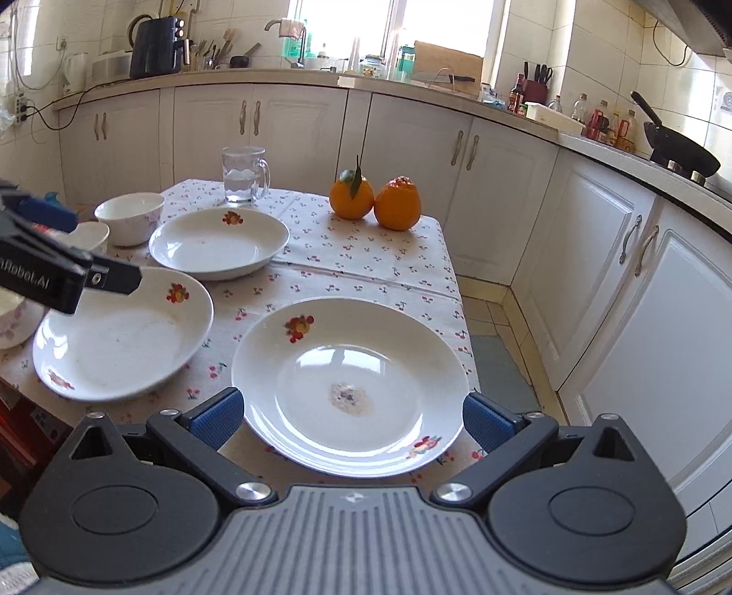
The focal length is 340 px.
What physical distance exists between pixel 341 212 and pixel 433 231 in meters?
0.17

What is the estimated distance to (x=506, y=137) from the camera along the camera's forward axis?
1060 millimetres

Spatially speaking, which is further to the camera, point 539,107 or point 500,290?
point 500,290

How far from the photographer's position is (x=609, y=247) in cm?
74.1

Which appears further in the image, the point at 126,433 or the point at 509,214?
the point at 509,214

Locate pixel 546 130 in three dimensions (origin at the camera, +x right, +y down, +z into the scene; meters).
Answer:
(0.713, -0.680, 0.981)

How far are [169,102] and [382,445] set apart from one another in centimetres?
152.8

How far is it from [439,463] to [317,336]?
0.501ft

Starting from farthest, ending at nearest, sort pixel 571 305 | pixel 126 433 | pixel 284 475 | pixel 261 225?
1. pixel 571 305
2. pixel 261 225
3. pixel 284 475
4. pixel 126 433

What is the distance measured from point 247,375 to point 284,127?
3.924ft

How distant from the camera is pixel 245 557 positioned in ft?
0.12

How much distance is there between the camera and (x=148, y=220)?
0.39 meters

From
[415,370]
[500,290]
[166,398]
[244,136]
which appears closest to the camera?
[166,398]

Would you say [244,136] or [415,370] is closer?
[415,370]

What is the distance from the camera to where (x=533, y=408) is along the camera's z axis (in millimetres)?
995

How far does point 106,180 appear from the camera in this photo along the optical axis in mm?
1300

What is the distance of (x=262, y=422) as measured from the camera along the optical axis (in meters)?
0.21

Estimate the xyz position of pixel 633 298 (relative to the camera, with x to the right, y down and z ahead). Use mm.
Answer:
(690, -41, 633)

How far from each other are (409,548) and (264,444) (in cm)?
20.2

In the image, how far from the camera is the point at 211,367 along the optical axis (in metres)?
0.27

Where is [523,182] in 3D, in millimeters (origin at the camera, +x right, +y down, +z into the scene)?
(663, -519, 1152)

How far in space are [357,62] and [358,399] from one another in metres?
1.64

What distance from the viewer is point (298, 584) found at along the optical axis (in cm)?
3.4
